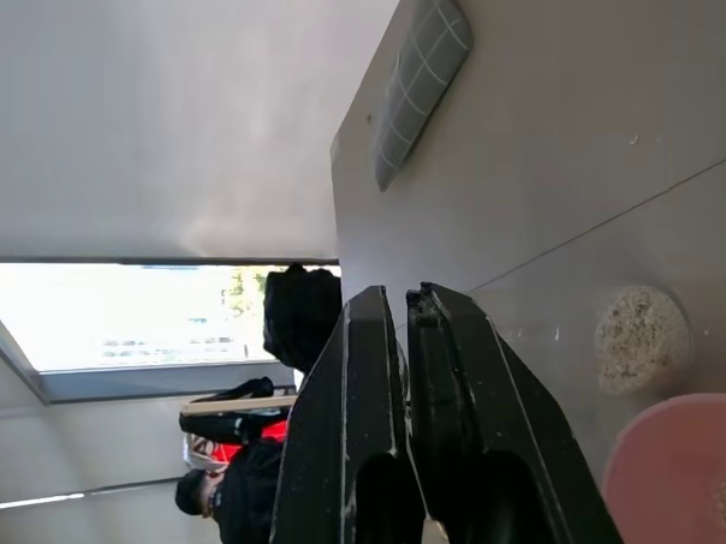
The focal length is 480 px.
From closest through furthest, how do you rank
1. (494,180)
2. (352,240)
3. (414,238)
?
1. (494,180)
2. (414,238)
3. (352,240)

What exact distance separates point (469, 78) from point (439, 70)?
3.5 centimetres

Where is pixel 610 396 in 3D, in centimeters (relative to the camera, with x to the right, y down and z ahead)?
(14.1, 7.1, 27.2)

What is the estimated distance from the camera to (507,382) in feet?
0.215

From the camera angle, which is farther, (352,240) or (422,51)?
(352,240)

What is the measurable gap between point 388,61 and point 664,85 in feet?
1.346

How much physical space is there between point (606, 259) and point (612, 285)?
0.051ft

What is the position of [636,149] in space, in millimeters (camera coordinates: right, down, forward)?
(152, -68, 264)

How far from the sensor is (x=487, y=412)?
61 millimetres

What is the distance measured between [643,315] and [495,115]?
0.692 ft

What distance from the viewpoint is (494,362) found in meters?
0.068

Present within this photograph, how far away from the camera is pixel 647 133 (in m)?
0.257

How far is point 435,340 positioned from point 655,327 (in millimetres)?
220

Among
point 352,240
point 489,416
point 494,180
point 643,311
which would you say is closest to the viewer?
point 489,416

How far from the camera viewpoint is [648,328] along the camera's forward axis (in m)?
0.248

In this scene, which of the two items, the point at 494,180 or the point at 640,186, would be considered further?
the point at 494,180

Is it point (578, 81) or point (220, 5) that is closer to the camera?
point (578, 81)

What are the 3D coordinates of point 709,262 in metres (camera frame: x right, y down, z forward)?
(0.164, -0.005, 0.224)

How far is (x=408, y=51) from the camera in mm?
478

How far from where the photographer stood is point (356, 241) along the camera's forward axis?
76.6 cm

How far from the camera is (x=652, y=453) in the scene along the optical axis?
0.740 feet

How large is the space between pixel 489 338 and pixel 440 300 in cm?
1.3

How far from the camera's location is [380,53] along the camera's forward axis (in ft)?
2.084
